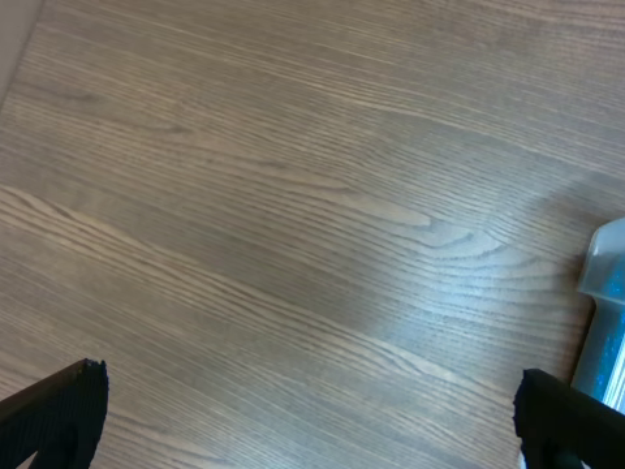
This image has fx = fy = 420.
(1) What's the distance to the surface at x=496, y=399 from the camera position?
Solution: 0.375 meters
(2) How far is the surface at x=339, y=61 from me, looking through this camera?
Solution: 0.420 meters
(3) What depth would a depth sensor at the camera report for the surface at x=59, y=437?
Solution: 0.080 meters
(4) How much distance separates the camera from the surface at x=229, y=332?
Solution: 0.412 meters
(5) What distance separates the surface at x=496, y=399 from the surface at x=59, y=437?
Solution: 0.379 meters
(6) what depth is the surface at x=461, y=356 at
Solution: 0.382 meters
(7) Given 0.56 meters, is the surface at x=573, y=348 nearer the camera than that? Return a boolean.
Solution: true
